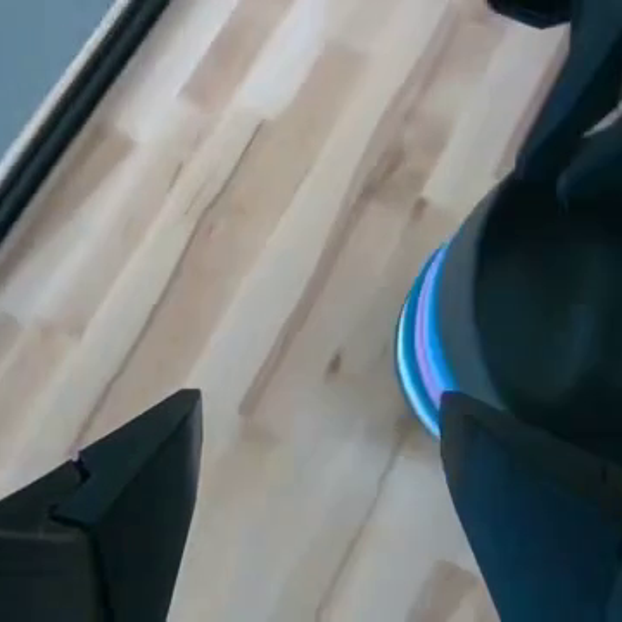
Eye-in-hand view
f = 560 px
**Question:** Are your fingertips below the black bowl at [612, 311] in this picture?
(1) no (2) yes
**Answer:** 2

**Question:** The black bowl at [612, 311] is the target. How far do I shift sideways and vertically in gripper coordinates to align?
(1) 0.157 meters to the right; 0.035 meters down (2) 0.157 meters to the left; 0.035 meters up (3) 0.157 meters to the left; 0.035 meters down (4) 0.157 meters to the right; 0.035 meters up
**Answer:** 1

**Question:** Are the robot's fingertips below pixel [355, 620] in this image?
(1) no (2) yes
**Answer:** 1

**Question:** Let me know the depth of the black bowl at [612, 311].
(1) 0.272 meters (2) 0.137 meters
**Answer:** 1

